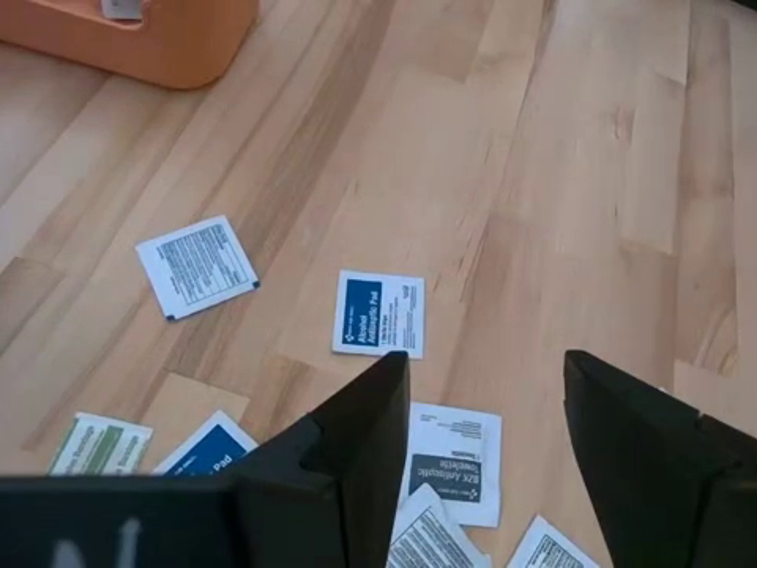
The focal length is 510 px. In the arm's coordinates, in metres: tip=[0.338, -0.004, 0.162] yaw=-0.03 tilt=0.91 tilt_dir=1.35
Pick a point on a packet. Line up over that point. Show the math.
Packet: pixel (380, 313)
Where the gripper would land: (385, 496)
Error right in the picture ≈ -0.010 m
Error up in the picture ≈ 0.097 m
Picture right, in the arm's axes = (cos(yaw), sin(yaw)) = (cos(-0.03), sin(-0.03)) = (1.000, -0.030)
Picture up, in the arm's axes = (-sin(yaw), cos(yaw)) = (0.030, 1.000)
Move = error right · picture right + error up · picture up = -0.010 · (1.000, -0.030) + 0.097 · (0.030, 1.000) = (-0.007, 0.097) m
Target = tip + move = (0.338, -0.004) + (-0.007, 0.097) = (0.331, 0.093) m
Distance to move = √((-0.007)² + 0.097²) = 0.097 m
Already lined up (within 0.02 m)? 0.097 ≥ 0.02, so no
